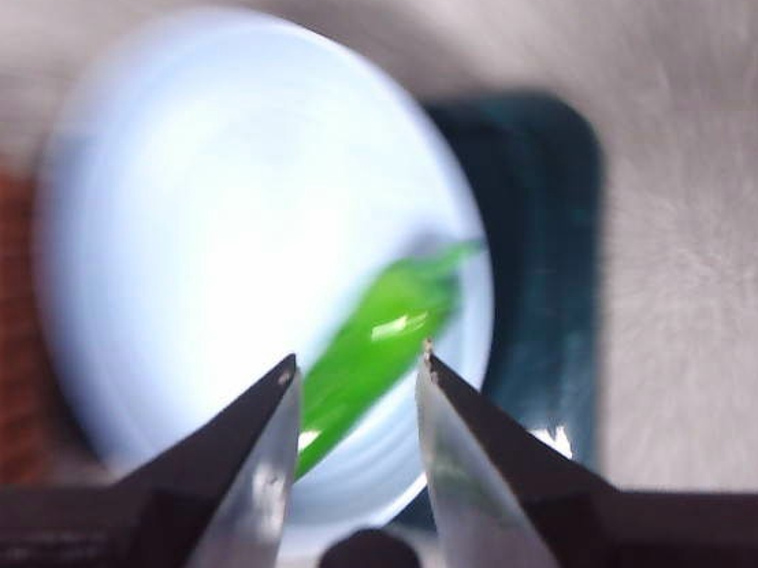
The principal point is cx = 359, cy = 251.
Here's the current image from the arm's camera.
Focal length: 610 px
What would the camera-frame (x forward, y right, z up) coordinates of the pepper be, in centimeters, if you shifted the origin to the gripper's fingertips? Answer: (8.1, 0.7, -0.1)
